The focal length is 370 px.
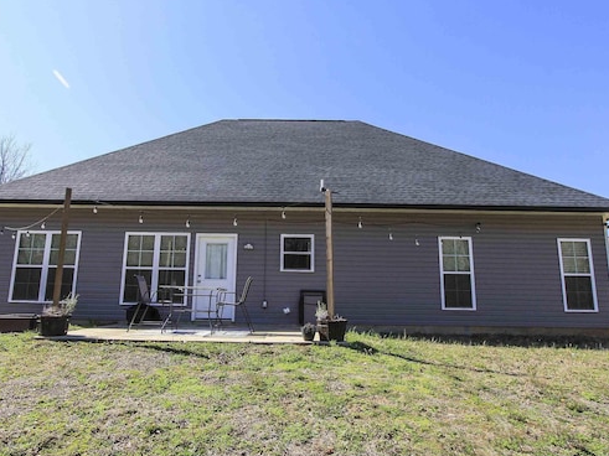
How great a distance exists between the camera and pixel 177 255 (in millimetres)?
8124

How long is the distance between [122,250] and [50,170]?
136 inches

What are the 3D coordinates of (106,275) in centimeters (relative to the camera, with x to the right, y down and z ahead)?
(-437, 105, 790)

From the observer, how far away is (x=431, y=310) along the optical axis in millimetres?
8032

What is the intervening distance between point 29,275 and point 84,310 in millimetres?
1522

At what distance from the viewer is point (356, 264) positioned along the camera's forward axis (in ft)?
26.7

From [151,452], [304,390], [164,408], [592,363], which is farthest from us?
[592,363]

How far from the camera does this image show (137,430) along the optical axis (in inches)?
98.5

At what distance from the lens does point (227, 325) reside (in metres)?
7.44

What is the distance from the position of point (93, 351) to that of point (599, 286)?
32.1ft

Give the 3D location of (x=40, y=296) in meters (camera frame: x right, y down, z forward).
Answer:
(-5.80, 1.51, 7.78)

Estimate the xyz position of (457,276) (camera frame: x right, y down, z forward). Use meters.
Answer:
(3.32, 1.08, 8.23)

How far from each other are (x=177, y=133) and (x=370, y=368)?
32.2 ft

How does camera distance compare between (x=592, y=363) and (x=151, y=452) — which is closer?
(x=151, y=452)

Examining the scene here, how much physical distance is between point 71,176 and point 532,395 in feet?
32.9

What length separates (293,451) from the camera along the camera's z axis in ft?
7.62

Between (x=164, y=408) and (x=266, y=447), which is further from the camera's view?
(x=164, y=408)

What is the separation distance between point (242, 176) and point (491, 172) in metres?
6.34

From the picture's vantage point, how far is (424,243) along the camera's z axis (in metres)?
8.33

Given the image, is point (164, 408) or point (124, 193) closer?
point (164, 408)

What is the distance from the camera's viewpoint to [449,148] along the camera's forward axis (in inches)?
444

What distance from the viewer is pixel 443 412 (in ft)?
10.1

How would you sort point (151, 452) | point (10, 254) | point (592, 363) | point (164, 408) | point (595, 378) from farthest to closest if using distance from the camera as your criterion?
point (10, 254) → point (592, 363) → point (595, 378) → point (164, 408) → point (151, 452)
